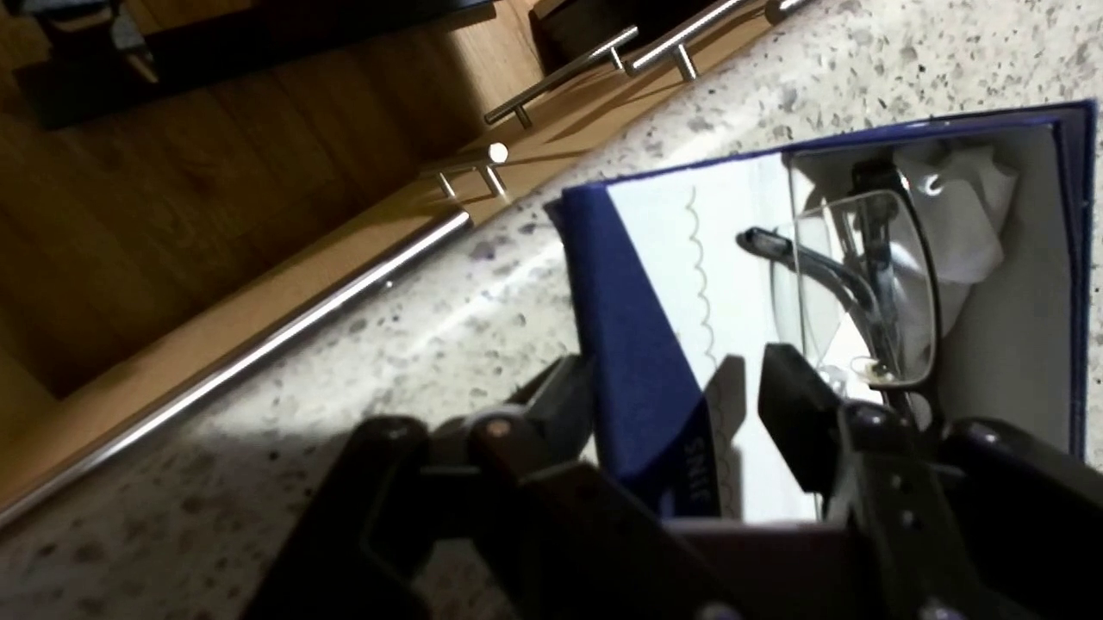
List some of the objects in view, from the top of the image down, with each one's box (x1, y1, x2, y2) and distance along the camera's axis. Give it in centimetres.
1. wooden drawer: [0, 0, 541, 396], 98.7 cm
2. blue box: [549, 102, 1096, 522], 17.7 cm
3. white cloth: [890, 145, 1019, 370], 17.4 cm
4. eyeglasses: [736, 160, 944, 434], 19.3 cm

